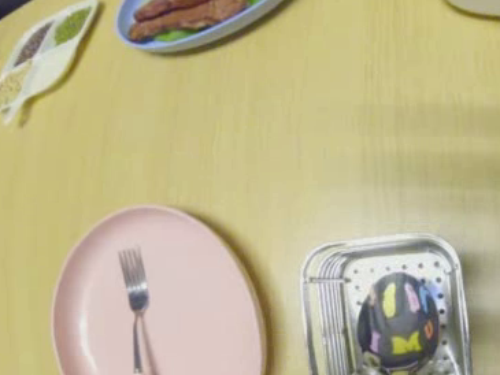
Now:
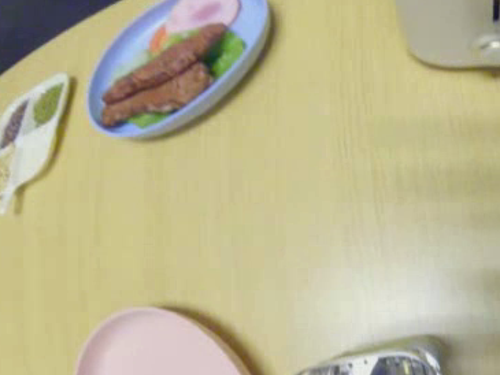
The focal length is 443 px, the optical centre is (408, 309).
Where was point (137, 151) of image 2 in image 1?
[160, 64]
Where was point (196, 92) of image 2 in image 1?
[231, 13]
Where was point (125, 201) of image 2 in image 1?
[140, 113]
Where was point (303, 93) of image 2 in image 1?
[336, 25]
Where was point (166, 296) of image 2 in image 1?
[170, 199]
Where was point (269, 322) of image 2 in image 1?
[274, 232]
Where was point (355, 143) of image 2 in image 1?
[382, 72]
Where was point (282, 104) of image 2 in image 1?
[315, 33]
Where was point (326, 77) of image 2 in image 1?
[361, 13]
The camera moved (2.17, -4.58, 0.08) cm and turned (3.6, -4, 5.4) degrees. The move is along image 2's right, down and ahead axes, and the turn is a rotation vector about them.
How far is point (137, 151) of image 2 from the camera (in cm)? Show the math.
Match in image 1: (160, 64)
Lens distortion: too large to triangulate
Estimated depth ≈ 32.3 cm
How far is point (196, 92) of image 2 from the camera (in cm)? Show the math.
Match in image 1: (231, 13)
Lens distortion: too large to triangulate
Estimated depth ≈ 28.0 cm
